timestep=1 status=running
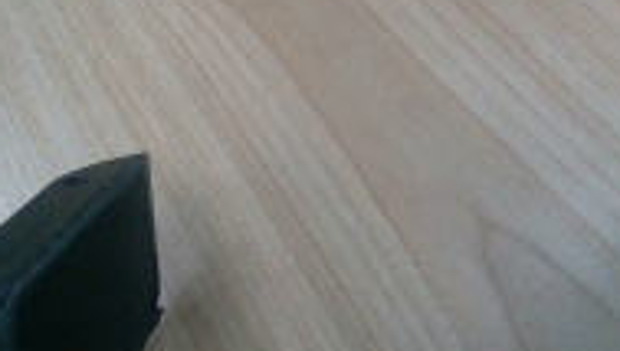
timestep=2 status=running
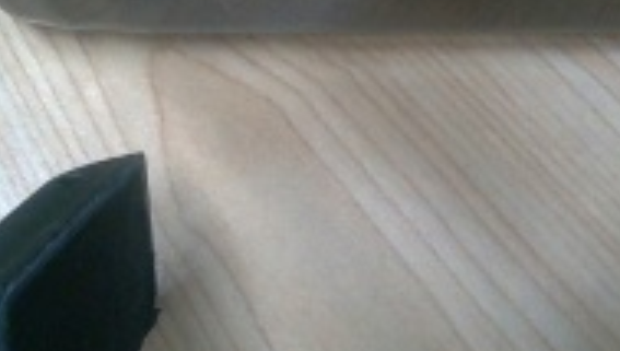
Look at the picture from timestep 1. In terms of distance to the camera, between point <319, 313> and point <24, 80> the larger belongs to point <24, 80>.
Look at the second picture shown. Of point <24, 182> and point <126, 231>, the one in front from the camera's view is point <126, 231>.
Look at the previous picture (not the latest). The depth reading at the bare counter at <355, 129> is 4.6 inches.
